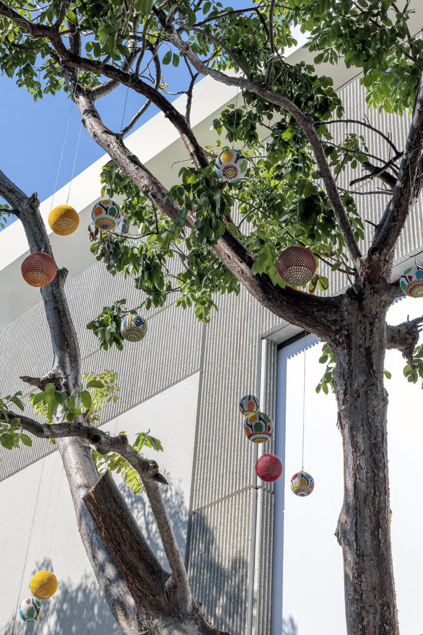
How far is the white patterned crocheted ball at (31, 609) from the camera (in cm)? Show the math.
Opposite edges: (30, 597), (30, 622)
Actual span ≈ 22.4 cm
Apparent span = 622 − 597 = 25 px
Focal length ≈ 660 px
Distance = focal length × actual span / apparent span = 660 × 22.4 / 25 = 591.4 cm
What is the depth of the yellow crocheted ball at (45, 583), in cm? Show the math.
Opposite edges: (43, 570), (43, 599)
Actual span ≈ 23.2 cm
Apparent span = 599 − 570 = 29 px
Distance = focal length × actual span / apparent span = 660 × 23.2 / 29 = 528.0 cm
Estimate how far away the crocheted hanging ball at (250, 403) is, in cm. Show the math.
Opposite edges: (247, 394), (247, 415)
Actual span ≈ 14.2 cm
Apparent span = 415 − 394 = 21 px
Distance = focal length × actual span / apparent span = 660 × 14.2 / 21 = 446.3 cm
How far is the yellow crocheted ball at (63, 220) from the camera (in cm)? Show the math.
Opposite edges: (47, 220), (79, 220)
Actual span ≈ 18.9 cm
Apparent span = 79 − 47 = 32 px
Distance = focal length × actual span / apparent span = 660 × 18.9 / 32 = 389.8 cm
